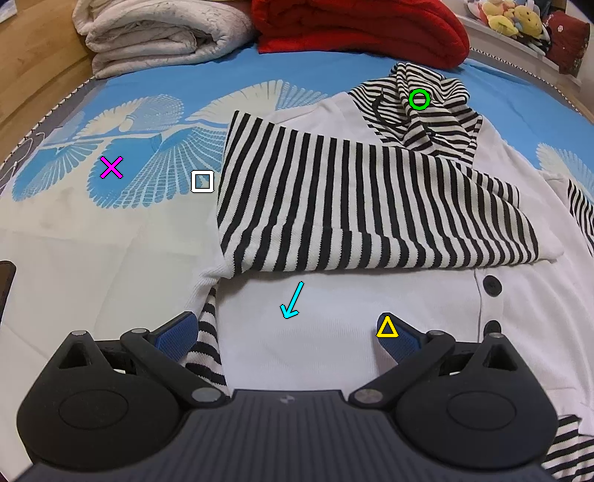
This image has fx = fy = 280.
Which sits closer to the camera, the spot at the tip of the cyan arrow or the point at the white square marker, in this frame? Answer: spot at the tip of the cyan arrow
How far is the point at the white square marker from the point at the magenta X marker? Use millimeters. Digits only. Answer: 177
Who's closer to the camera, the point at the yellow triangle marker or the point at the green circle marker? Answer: point at the yellow triangle marker
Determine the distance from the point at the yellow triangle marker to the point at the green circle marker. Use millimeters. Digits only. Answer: 365
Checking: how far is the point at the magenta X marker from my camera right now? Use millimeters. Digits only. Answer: 337
